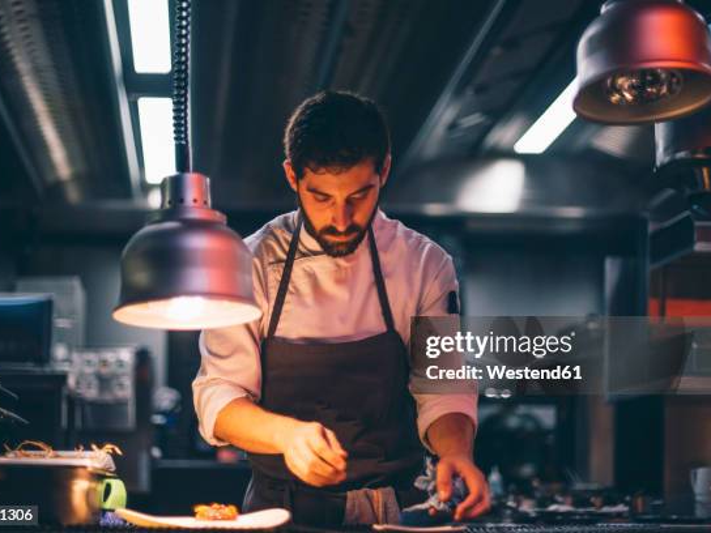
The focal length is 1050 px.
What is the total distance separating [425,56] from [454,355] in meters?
2.63

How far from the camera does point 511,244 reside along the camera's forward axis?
330 inches

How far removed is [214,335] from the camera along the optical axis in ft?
6.60

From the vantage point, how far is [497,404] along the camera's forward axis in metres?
7.55

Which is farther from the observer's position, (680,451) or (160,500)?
(160,500)

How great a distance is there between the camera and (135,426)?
23.7 feet

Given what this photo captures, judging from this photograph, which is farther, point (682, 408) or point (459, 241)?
point (459, 241)

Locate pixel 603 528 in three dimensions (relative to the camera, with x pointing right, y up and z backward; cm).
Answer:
(41, -43, -173)

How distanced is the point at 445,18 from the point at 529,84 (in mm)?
1702

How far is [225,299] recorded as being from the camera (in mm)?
1591

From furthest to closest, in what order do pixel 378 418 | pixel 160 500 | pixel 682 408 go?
pixel 160 500 → pixel 682 408 → pixel 378 418

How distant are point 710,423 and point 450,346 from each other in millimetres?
2343

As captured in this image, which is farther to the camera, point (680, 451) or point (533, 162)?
point (533, 162)

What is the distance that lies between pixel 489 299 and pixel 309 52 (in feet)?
13.6

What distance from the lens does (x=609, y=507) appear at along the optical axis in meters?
4.16

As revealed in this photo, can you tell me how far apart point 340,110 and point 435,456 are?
0.69m

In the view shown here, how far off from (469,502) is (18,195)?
602cm

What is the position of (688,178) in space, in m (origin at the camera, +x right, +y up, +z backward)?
(0.91, 0.24, -2.89)

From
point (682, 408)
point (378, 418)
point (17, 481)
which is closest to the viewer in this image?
point (17, 481)

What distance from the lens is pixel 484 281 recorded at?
8.38m

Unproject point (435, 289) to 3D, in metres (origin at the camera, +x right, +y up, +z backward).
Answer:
(0.17, -0.05, -2.17)

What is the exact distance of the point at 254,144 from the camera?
21.1 ft

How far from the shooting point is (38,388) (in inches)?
201
